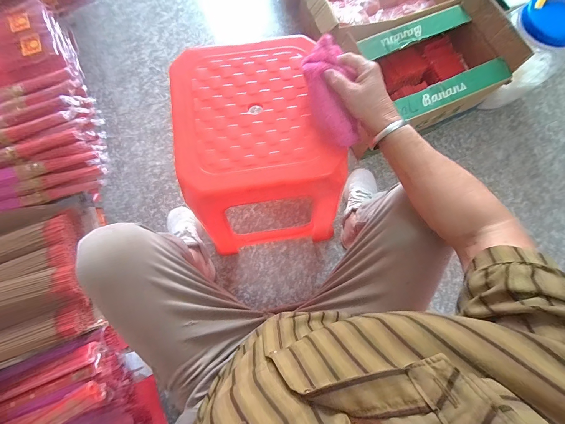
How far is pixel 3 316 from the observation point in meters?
0.620

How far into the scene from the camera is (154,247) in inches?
16.97

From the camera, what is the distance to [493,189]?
89.8 centimetres

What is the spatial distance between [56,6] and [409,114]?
3.726 feet

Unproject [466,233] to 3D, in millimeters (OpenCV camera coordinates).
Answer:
(240, 28, 355)

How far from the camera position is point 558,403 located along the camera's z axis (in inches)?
6.75

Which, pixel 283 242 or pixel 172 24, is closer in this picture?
pixel 283 242

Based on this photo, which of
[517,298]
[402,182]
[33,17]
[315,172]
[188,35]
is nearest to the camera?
[517,298]

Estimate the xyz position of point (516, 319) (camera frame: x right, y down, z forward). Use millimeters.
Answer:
(211, 97, 244)

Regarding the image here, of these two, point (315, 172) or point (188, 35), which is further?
point (188, 35)

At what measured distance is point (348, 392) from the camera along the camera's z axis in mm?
196

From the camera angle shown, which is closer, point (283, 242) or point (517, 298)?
point (517, 298)

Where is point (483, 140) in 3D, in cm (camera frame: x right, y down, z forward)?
(69.1, -24.5, 93.5)

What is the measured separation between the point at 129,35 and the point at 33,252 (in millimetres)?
938

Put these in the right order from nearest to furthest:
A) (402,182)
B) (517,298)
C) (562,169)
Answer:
1. (517,298)
2. (402,182)
3. (562,169)

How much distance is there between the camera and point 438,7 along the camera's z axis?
0.837 metres

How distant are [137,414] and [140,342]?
1.117 feet

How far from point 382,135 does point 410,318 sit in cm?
25.6

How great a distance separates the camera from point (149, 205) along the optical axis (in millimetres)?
950

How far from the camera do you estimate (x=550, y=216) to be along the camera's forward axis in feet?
2.911

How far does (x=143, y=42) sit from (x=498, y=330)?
1395mm

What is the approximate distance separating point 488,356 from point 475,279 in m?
0.120

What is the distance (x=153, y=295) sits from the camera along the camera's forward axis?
0.404 m
